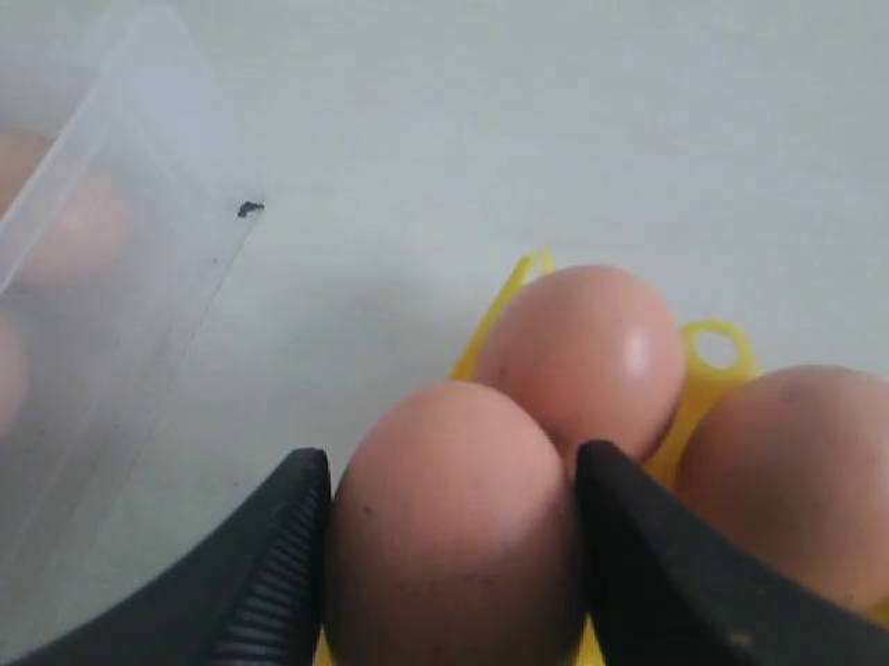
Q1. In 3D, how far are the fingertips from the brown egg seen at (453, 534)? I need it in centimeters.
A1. 2.9

